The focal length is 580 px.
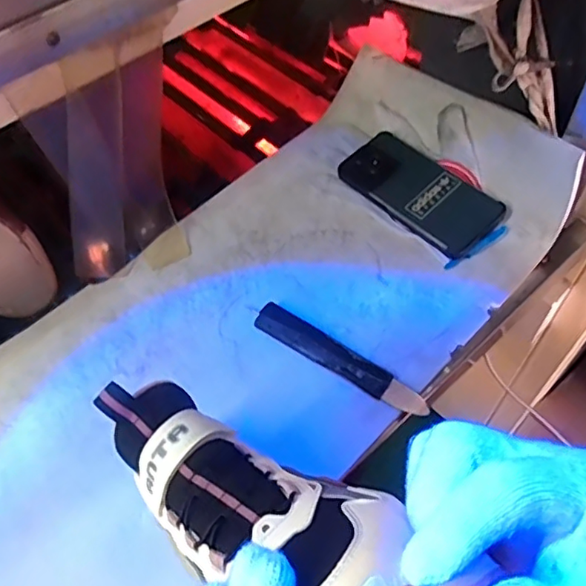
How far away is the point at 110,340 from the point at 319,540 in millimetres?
336

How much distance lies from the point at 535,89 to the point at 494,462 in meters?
0.363

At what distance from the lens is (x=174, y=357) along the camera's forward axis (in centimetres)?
52.2

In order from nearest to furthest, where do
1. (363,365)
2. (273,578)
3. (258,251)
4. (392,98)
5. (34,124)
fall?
1. (273,578)
2. (34,124)
3. (363,365)
4. (258,251)
5. (392,98)

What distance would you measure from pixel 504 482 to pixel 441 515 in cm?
2.7

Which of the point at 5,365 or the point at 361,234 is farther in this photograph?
the point at 361,234

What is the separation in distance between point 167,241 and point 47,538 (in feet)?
0.930

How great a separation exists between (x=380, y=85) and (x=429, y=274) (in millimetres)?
237

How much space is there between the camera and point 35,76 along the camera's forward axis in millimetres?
410

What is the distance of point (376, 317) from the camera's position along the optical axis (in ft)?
1.752

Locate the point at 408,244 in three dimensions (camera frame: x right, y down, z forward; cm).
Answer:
(11.4, -4.8, 57.3)

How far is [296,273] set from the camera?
56.8 cm

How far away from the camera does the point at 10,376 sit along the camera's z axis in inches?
20.38

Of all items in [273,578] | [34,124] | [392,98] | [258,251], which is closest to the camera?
[273,578]

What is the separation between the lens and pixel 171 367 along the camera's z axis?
51.6 cm

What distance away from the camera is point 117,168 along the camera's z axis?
0.514 m

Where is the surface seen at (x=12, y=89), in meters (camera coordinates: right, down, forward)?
(-0.197, -0.143, 0.407)

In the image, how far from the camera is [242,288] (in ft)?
1.837

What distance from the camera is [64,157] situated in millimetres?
469

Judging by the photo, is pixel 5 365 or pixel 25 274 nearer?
pixel 5 365

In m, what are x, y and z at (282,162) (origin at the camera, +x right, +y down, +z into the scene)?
(-0.012, -0.145, 0.642)

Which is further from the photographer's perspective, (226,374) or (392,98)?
(392,98)

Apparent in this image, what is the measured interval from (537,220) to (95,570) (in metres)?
0.489
